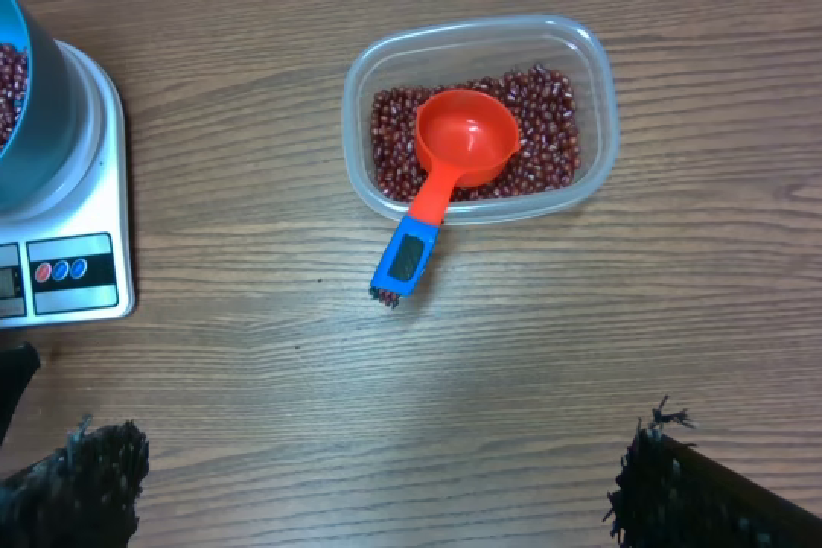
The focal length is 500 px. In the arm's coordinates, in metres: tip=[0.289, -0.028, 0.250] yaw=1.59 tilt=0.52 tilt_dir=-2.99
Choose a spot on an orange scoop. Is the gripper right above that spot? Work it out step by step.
Orange scoop: pixel (461, 140)
Going straight down, the gripper lands at: (417, 351)
Gap right in the picture ≈ 0.030 m
Gap up in the picture ≈ 0.142 m
Picture right, in the arm's axes = (cos(yaw), sin(yaw)) = (cos(1.59), sin(1.59)) = (-0.019, 1.000)
Picture up, in the arm's axes = (-sin(yaw), cos(yaw)) = (-1.000, -0.019)
Move = gap right × picture right + gap up × picture up = 0.030 × (-0.019, 1.000) + 0.142 × (-1.000, -0.019) = (-0.143, 0.027) m
Goal = tip + move = (0.289, -0.028) + (-0.143, 0.027) = (0.146, -0.001) m
Distance to move = √((-0.143)² + 0.027²) = 0.146 m
Lined up (within 0.02 m)? 0.146 ≥ 0.02, so no
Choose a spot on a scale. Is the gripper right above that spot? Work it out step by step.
Scale: pixel (35, 274)
Going straight down, the gripper lands at: (417, 351)
Gap right in the picture ≈ -0.285 m
Gap up in the picture ≈ 0.051 m
Picture right, in the arm's axes = (cos(yaw), sin(yaw)) = (cos(1.59), sin(1.59)) = (-0.019, 1.000)
Picture up, in the arm's axes = (-sin(yaw), cos(yaw)) = (-1.000, -0.019)
Move = gap right × picture right + gap up × picture up = -0.285 × (-0.019, 1.000) + 0.051 × (-1.000, -0.019) = (-0.046, -0.286) m
Goal = tip + move = (0.289, -0.028) + (-0.046, -0.286) = (0.243, -0.314) m
Distance to move = √((-0.046)² + (-0.286)²) = 0.290 m
Lined up (within 0.02 m)? 0.290 ≥ 0.02, so no
